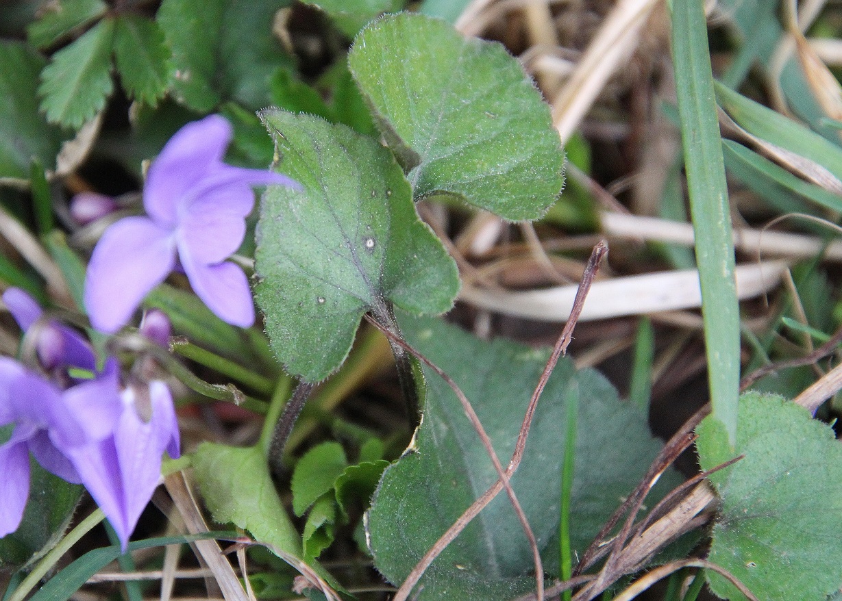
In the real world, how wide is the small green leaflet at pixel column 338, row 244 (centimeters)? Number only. 2.0
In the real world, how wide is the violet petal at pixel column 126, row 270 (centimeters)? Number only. 0.6
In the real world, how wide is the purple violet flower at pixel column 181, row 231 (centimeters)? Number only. 1.4
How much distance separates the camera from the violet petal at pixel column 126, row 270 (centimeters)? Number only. 10.2
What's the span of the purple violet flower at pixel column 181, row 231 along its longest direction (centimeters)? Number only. 2.2
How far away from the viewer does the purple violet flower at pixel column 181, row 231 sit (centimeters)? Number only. 10.6
